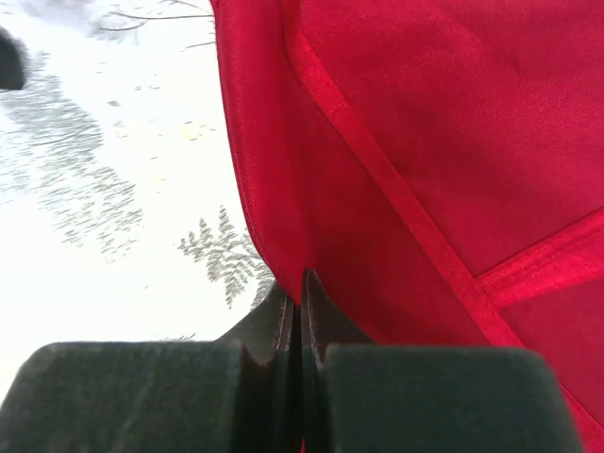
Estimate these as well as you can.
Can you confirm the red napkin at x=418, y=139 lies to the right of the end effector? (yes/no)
Yes
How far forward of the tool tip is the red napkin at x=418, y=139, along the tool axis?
1.1 inches
